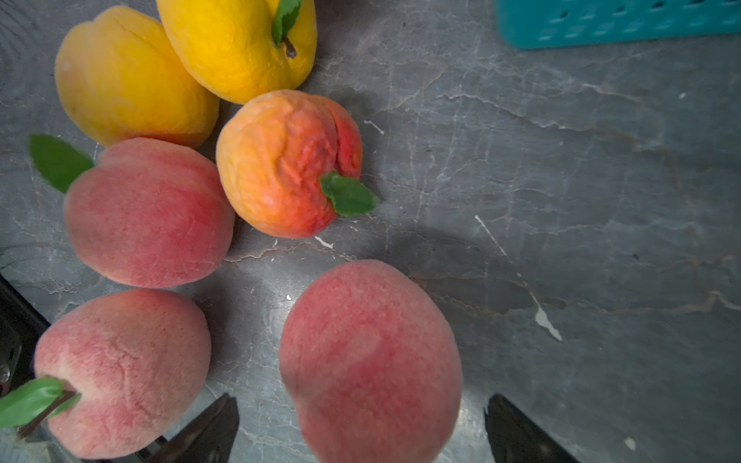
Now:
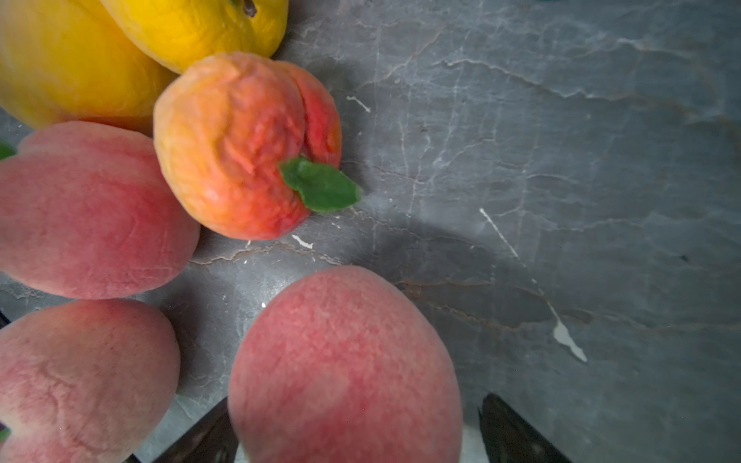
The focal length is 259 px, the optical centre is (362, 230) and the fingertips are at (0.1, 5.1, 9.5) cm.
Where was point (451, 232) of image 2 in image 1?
[452, 234]
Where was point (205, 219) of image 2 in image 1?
[257, 220]
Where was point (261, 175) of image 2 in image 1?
[305, 186]
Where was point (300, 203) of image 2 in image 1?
[331, 209]
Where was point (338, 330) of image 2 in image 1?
[370, 302]
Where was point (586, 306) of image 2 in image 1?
[560, 295]
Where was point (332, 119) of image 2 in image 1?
[356, 141]
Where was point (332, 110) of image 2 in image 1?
[356, 135]
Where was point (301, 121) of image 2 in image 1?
[335, 143]
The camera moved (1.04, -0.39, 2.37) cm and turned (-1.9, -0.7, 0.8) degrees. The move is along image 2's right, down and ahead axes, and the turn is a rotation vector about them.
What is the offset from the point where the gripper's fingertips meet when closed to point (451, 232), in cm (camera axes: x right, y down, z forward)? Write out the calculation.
Match in image 1: (452, 234)
Lens distortion: small
Corrected for the turn = (452, 234) rotated by (1.9, 0.7, -0.8) degrees = (456, 224)
Disparity in y = 224 − 232 = -8 px, too small to triangulate
Depth by eye ≈ 11.7 cm
Right of the camera = (x − centre x) × depth / focal length = (451 − 362) × 11.7 / 259 = 4.0 cm
Down from the camera = (y − centre y) × depth / focal length = (232 − 230) × 11.7 / 259 = 0.1 cm
From the fingertips = (right, down, depth) − fingertips = (4.0, 0.1, 11.7) − (0.1, 5.1, 9.5) = (3.9, -5.0, 2.2) cm
Between the fingers? no
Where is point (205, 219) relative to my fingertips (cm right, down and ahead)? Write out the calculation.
Match in image 1: (257, 220)
Lens distortion: small
Corrected for the turn = (257, 220) rotated by (1.9, 0.7, -0.8) degrees = (260, 213)
Disparity in x = 260 − 205 = 55 px
Pixels from centre = 260 − 362 = -102 px
Depth = (focal length × move right − pixels from centre × move ahead) / disparity = (259 × 1.04 − (-102) × 2.37) / 55 = (269.36 − (-241.74)) / 55 = 511.1 / 55 = 9.3 cm
Right of the camera = (x − centre x) × depth / focal length = (205 − 362) × 9.3 / 259 = -5.6 cm
Down from the camera = (y − centre y) × depth / focal length = (219 − 230) × 9.3 / 259 = -0.4 cm
From the fingertips = (right, down, depth) − fingertips = (-5.6, -0.4, 9.3) − (0.1, 5.1, 9.5) = (-5.7, -5.5, -0.2) cm
Between the fingers? no
